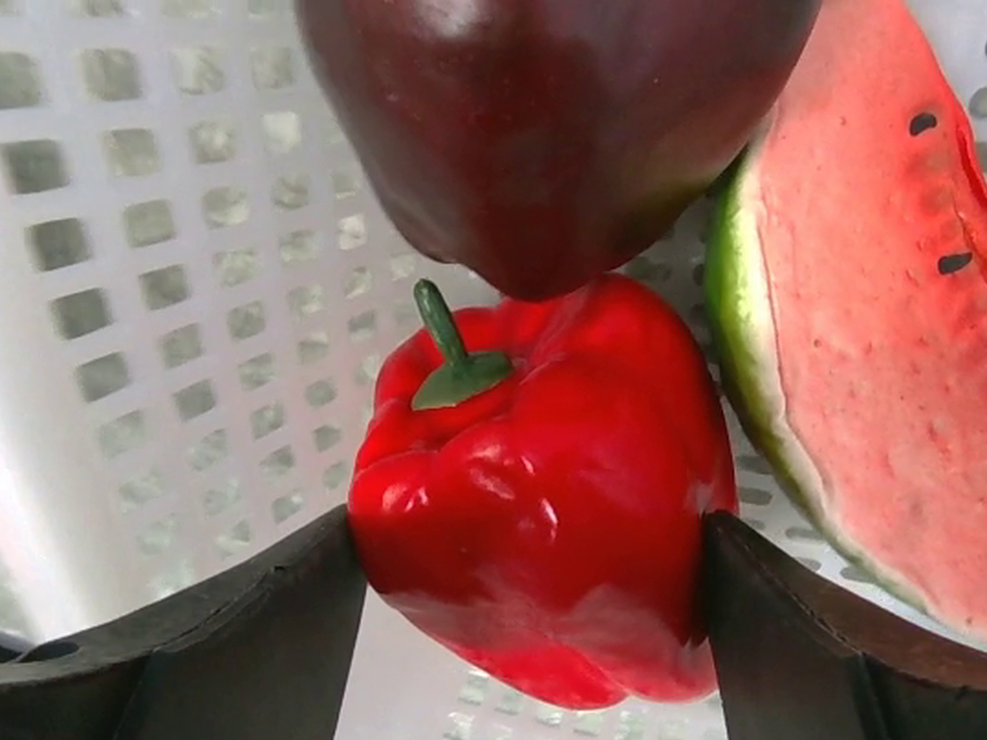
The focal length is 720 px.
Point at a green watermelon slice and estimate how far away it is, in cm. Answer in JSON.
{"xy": [940, 425], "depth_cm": 13.3}
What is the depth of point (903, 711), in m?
0.062
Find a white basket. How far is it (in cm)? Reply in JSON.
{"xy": [187, 273], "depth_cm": 11.8}
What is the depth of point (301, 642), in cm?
11.0
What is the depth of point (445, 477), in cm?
11.7
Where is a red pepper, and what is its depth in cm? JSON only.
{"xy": [541, 471], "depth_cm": 11.2}
